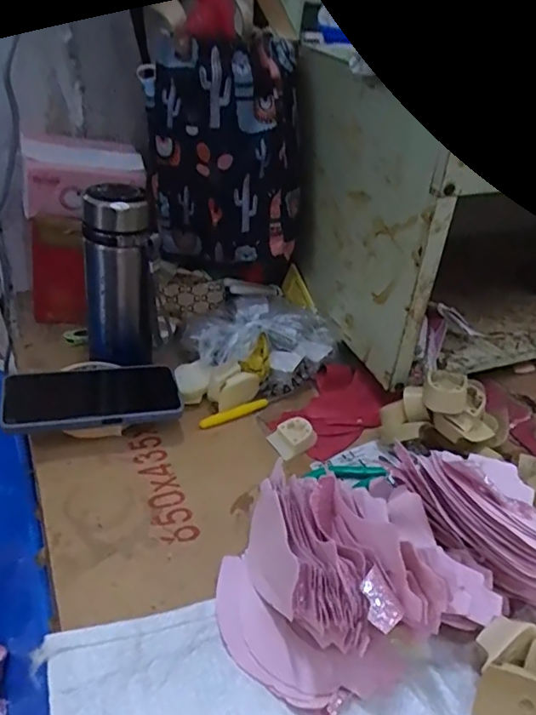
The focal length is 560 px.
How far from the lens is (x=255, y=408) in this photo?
599 millimetres

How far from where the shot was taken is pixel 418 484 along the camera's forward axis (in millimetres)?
445

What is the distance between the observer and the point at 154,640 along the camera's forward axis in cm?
38.6

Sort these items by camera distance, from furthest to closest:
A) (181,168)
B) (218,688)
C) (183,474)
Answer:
(181,168)
(183,474)
(218,688)

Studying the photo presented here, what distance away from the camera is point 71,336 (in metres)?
0.652

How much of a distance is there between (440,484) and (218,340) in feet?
0.917

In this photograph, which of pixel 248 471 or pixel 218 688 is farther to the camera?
pixel 248 471

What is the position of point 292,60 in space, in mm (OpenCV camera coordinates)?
(27, -336, 631)

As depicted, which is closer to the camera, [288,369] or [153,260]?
[153,260]

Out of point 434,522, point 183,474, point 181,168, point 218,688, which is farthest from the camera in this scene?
point 181,168

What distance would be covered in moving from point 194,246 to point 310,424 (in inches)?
9.63

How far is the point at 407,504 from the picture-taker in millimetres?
442

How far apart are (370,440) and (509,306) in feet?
0.941

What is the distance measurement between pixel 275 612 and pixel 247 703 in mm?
62

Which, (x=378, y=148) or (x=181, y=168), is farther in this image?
(x=181, y=168)

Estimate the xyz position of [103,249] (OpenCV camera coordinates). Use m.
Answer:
(-0.161, -0.105, 0.547)

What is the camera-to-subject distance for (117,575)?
1.386 feet

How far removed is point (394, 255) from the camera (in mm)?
530

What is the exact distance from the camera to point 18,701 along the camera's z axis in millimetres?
488

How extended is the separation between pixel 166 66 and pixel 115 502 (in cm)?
41.2

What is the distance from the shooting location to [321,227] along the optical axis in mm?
667

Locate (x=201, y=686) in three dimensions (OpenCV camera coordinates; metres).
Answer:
(-0.044, 0.216, 0.368)

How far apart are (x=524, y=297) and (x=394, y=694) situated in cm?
52.9
